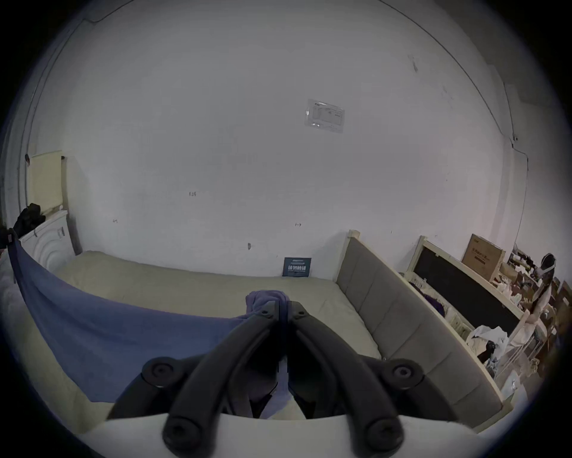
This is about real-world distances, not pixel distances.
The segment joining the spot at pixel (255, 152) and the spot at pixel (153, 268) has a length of 94 centimeters.
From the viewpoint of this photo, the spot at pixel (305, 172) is 88 centimeters away.
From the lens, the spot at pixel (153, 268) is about 84 centimeters away.
